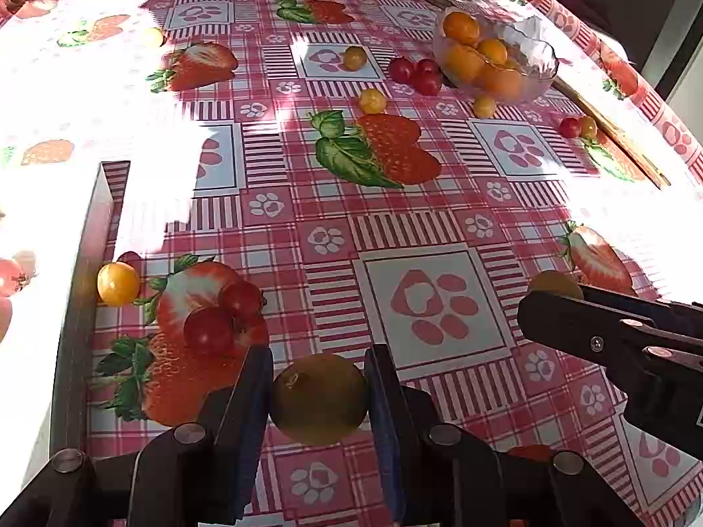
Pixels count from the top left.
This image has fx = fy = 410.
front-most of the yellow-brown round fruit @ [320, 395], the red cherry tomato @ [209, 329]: yellow-brown round fruit
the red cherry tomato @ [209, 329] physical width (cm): 2.1
